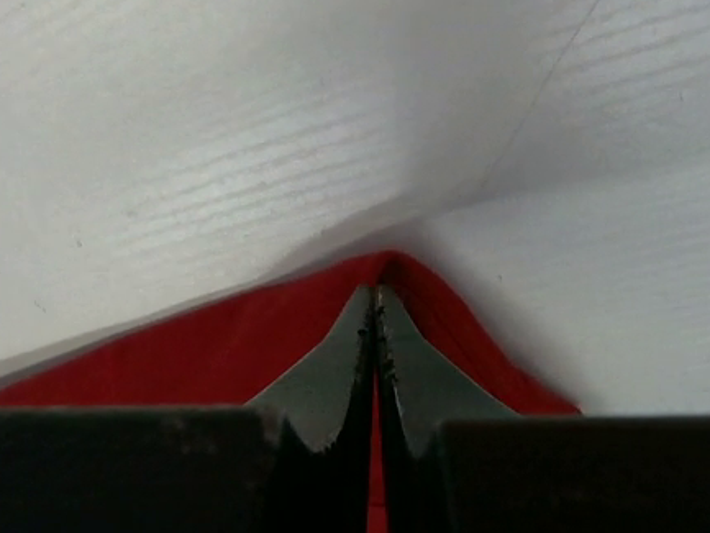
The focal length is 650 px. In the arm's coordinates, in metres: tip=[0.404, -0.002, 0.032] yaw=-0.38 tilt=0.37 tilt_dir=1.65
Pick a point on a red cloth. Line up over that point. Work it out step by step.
Red cloth: pixel (222, 351)
Going straight down, the gripper lands at: (391, 229)
Gap right in the picture ≈ -0.051 m
Gap up in the picture ≈ -0.046 m
Picture right, in the arm's axes = (cos(yaw), sin(yaw)) = (cos(-0.38), sin(-0.38)) = (0.929, -0.371)
Picture up, in the arm's axes = (-sin(yaw), cos(yaw)) = (0.371, 0.929)
Move = gap right × picture right + gap up × picture up = -0.051 × (0.929, -0.371) + (-0.046) × (0.371, 0.929) = (-0.064, -0.024) m
New position = tip + move = (0.404, -0.002) + (-0.064, -0.024) = (0.340, -0.026) m
Distance to move = √((-0.064)² + (-0.024)²) = 0.068 m
Lined up before moving (within 0.02 m)? 0.068 ≥ 0.02, so no
